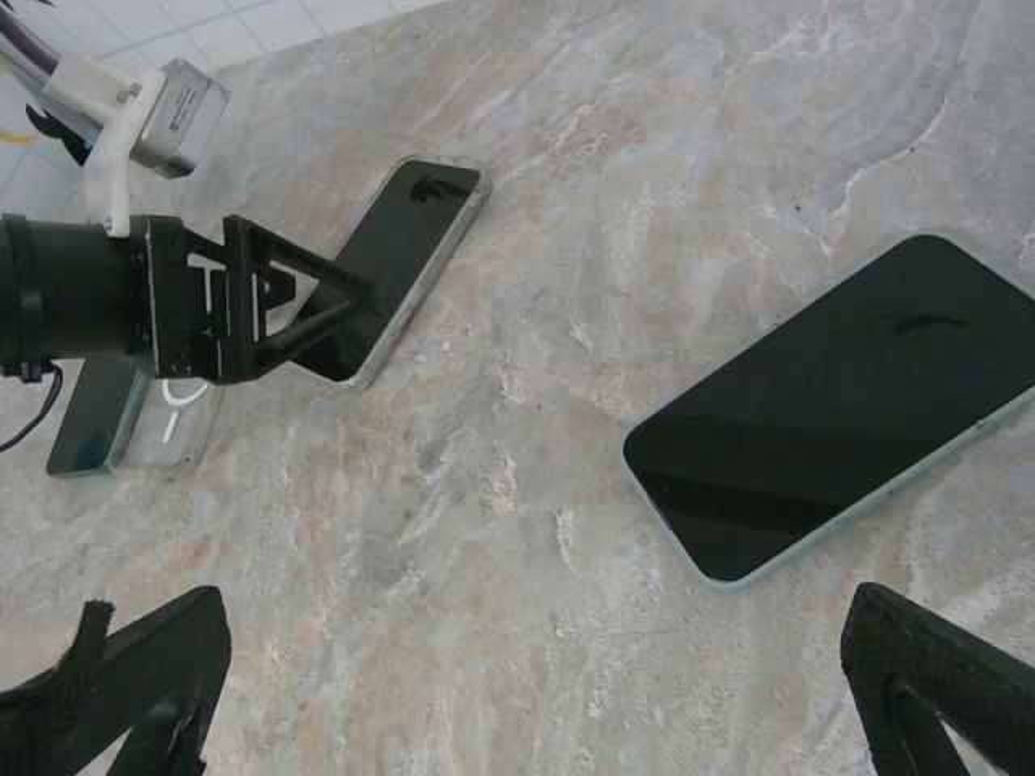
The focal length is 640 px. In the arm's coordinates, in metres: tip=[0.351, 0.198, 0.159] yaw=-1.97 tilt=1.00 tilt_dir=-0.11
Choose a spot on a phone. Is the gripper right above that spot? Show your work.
Phone: at (405, 259)
Where the gripper would land: (718, 676)
Offset right in the picture ≈ -0.139 m
Offset up in the picture ≈ 0.216 m
Picture right, in the arm's axes = (cos(yaw), sin(yaw)) = (cos(-1.97), sin(-1.97)) = (-0.389, -0.921)
Picture up, in the arm's axes = (-sin(yaw), cos(yaw)) = (0.921, -0.389)
Move = offset right × picture right + offset up × picture up = -0.139 × (-0.389, -0.921) + 0.216 × (0.921, -0.389) = (0.253, 0.044) m
New position = tip + move = (0.351, 0.198) + (0.253, 0.044) = (0.604, 0.242) m
Distance to move = √(0.253² + 0.044²) = 0.257 m
Lined up (within 0.02 m)? 0.257 ≥ 0.02, so no
